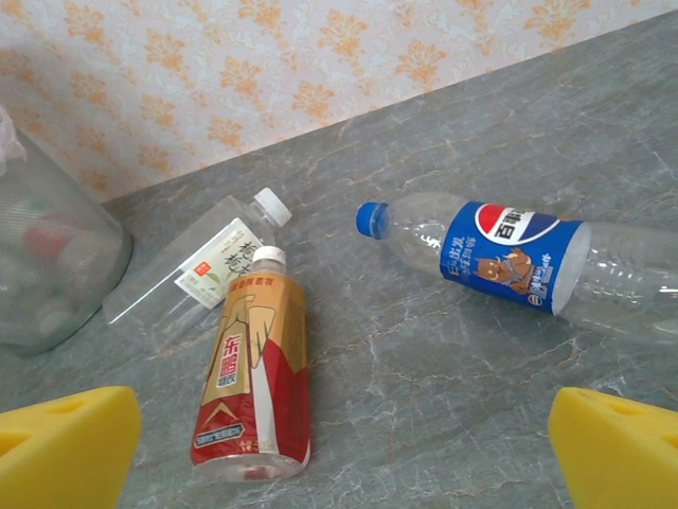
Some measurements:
Turning the picture a quarter turn counterclockwise, is the white-labelled bottle near 212,270 then above or below the blue-labelled bottle near 514,260?
below
Splitting the picture with one vertical line so the blue-labelled bottle near 514,260 and the white-labelled bottle near 212,270 land on different sides, which side gets the white-labelled bottle near 212,270: right or left?
left
Assuming they are the same real size, which would fill more of this camera's frame, the white-labelled bottle near 212,270 or the blue-labelled bottle near 514,260?
the blue-labelled bottle
